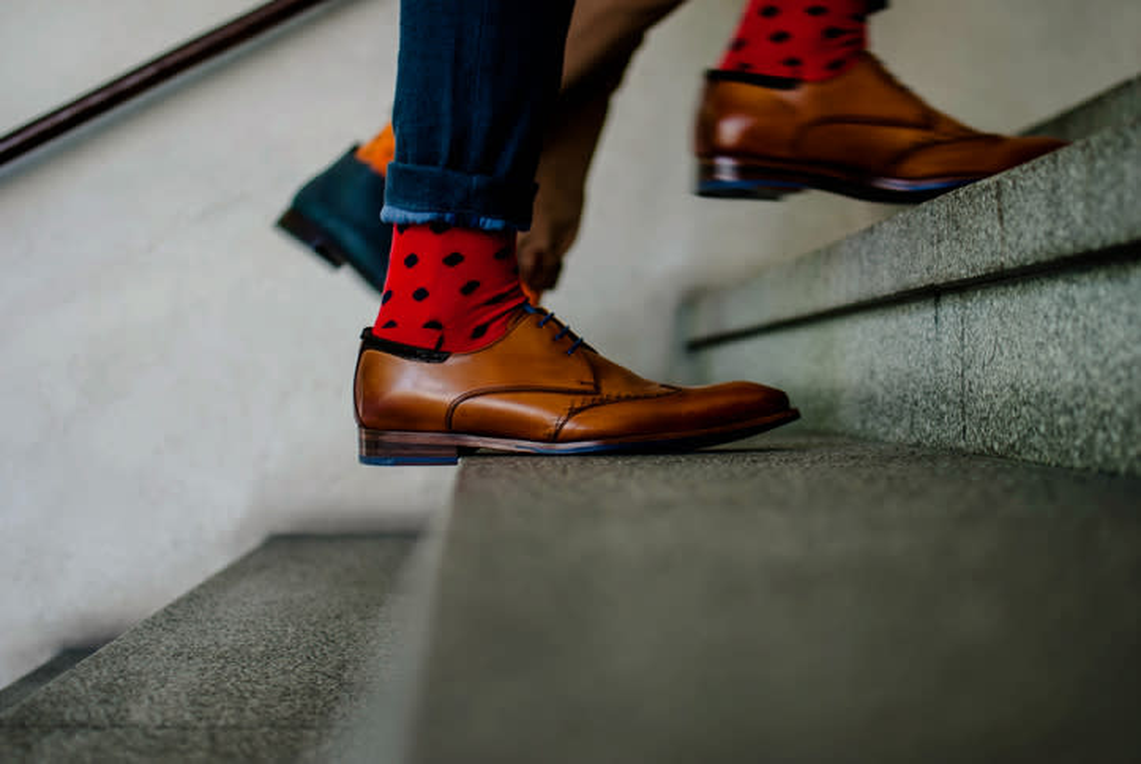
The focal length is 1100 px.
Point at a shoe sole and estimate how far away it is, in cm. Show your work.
Pixel: (469, 444)
Opposite edges: (362, 450), (797, 419)
Apparent span = √((797 - 362)² + (450 - 419)²) = 436 px
Real span ≈ 30.2 cm
Distance = focal length · real span / apparent span = 1100 · 30.2 / 436 = 76.2 cm
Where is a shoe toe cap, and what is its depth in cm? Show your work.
Pixel: (677, 412)
Opposite edges: (562, 428), (788, 398)
Apparent span = √((788 - 562)² + (428 - 398)²) = 228 px
Real span ≈ 15.4 cm
Distance = focal length · real span / apparent span = 1100 · 15.4 / 228 = 74.3 cm
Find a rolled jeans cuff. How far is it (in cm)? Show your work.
Pixel: (456, 199)
Opposite edges: (385, 191), (532, 207)
Apparent span = √((532 - 385)² + (207 - 191)²) = 148 px
Real span ≈ 9.6 cm
Distance = focal length · real span / apparent span = 1100 · 9.6 / 148 = 71.4 cm
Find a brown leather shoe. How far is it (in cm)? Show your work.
Pixel: (538, 400)
Opposite edges: (355, 393), (797, 412)
Apparent span = √((797 - 355)² + (412 - 393)²) = 442 px
Real span ≈ 30.2 cm
Distance = focal length · real span / apparent span = 1100 · 30.2 / 442 = 75.2 cm
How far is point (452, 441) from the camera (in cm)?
75.4
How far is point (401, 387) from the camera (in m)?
0.752
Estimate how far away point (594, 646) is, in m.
0.392
